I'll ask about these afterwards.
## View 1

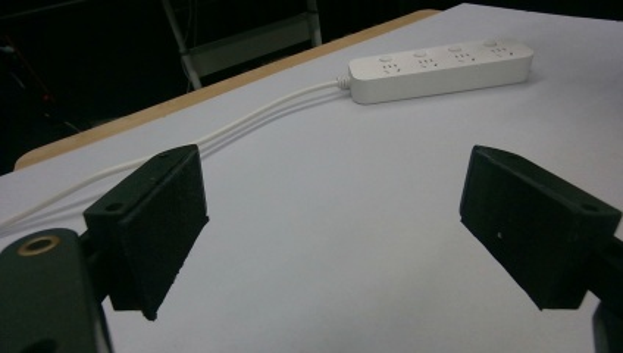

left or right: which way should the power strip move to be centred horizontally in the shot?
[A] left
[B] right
A

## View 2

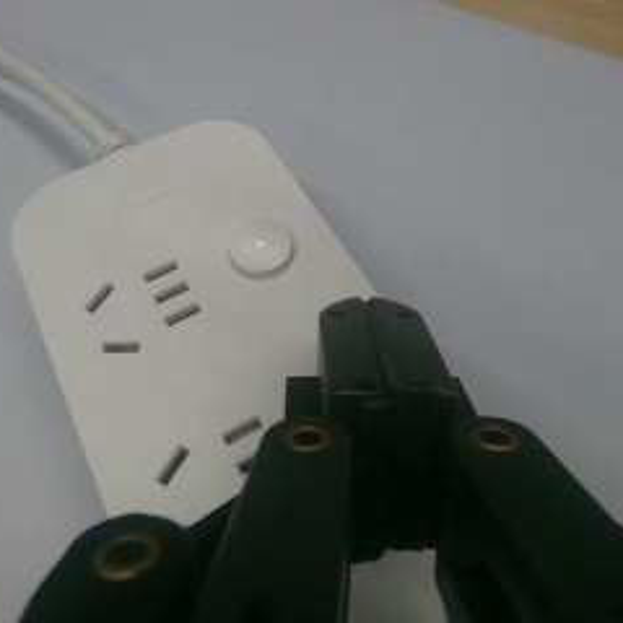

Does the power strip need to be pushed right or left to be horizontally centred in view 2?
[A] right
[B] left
A

